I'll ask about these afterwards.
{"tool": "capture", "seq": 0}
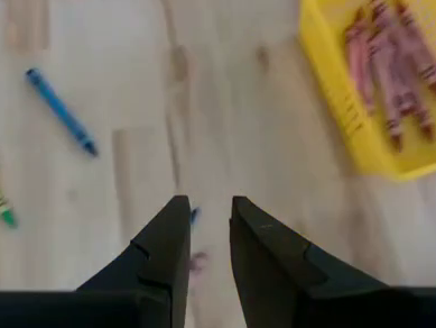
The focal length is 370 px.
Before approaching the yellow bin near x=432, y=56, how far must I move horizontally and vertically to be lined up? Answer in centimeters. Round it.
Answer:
18 centimetres right / 3 centimetres up
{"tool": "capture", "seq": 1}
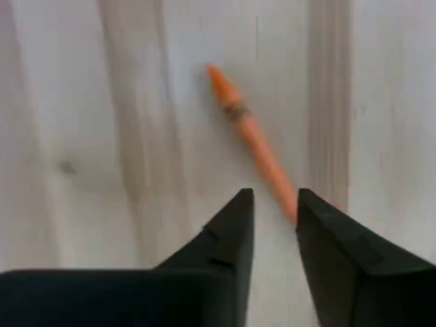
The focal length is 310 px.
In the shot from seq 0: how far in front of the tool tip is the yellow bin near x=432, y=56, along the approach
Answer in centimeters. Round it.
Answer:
19 centimetres
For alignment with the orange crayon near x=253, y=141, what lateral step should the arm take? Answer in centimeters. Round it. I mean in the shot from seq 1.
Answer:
1 centimetre left
